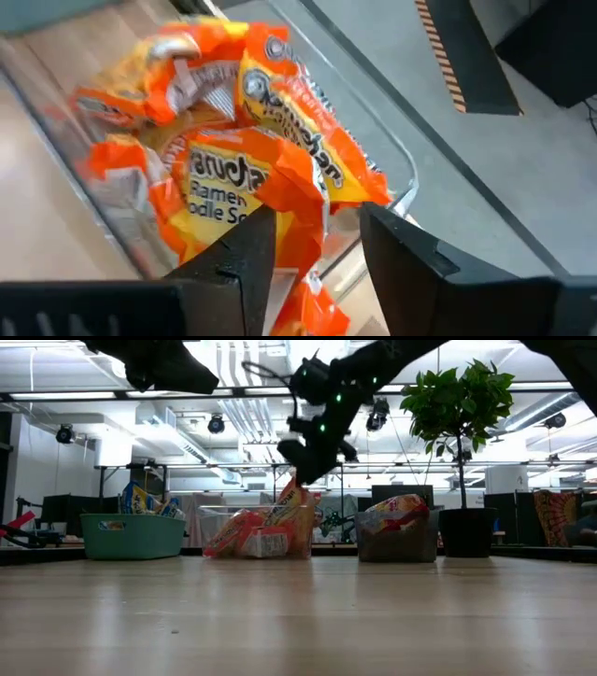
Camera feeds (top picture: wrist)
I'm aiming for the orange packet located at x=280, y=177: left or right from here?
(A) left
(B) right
A
